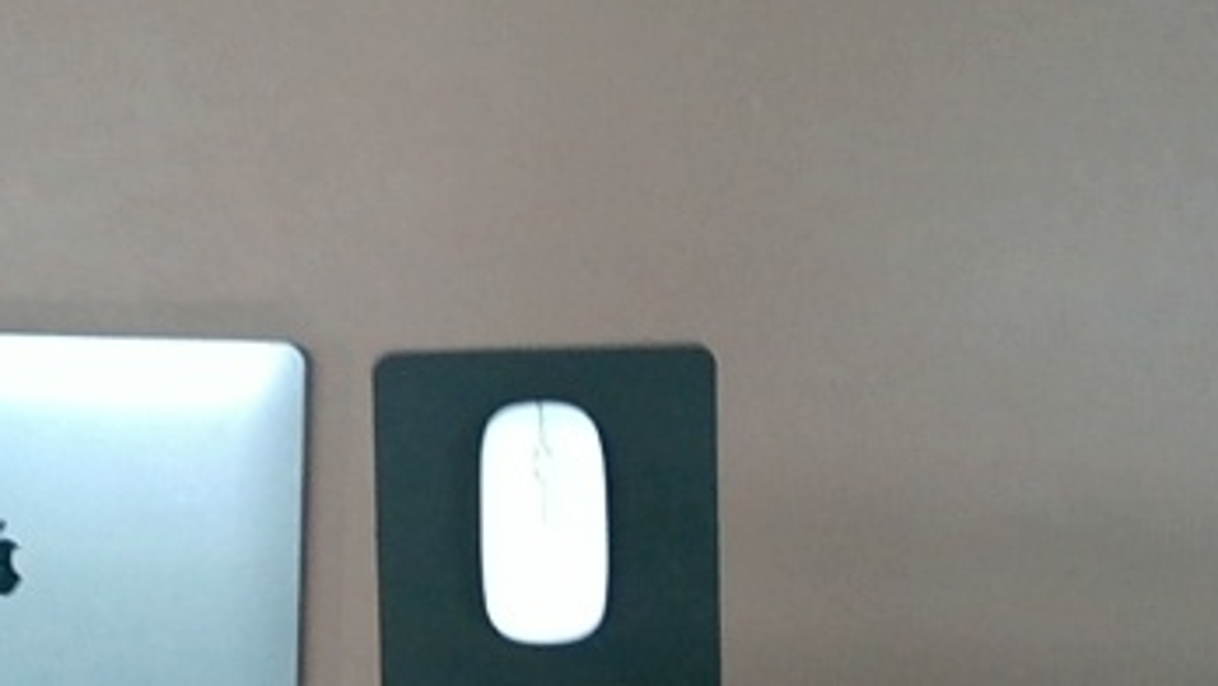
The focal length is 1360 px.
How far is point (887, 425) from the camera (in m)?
0.648
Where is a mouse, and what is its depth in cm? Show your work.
Location: (544, 523)
Edge pixels: (544, 400), (544, 642)
Apparent size = 642 - 400 = 242 px
Actual size: about 11.4 cm
Distance = focal length * actual size / apparent size = 1360 * 11.4 / 242 = 64.1 cm
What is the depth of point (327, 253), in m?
0.655
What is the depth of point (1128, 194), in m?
0.639
